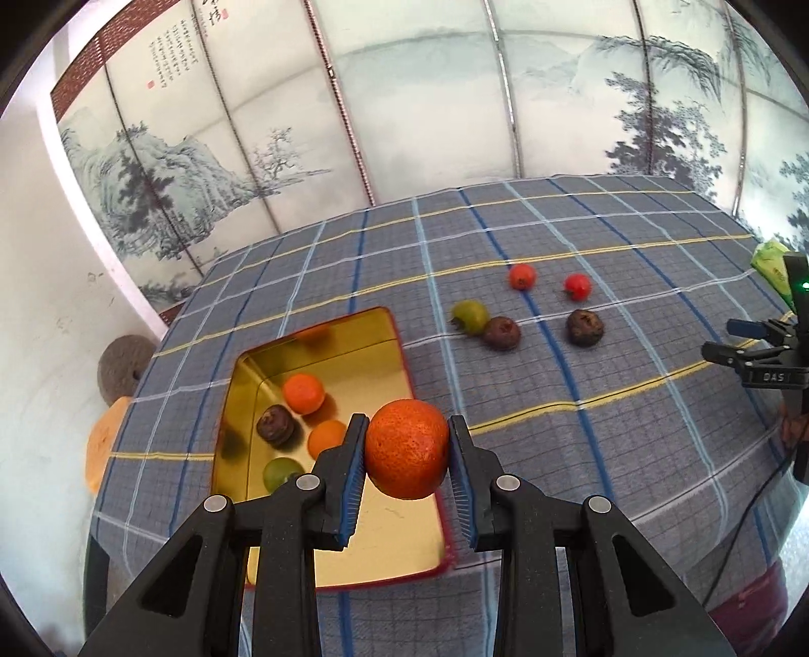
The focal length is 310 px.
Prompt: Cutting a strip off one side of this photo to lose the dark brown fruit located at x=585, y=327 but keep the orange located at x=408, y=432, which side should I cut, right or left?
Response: right

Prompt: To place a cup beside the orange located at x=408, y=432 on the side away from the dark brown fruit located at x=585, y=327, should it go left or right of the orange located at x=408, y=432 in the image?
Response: left

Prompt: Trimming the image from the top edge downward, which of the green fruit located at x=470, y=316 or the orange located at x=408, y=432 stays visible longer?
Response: the orange

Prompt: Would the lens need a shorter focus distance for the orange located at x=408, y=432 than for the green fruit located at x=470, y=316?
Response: yes

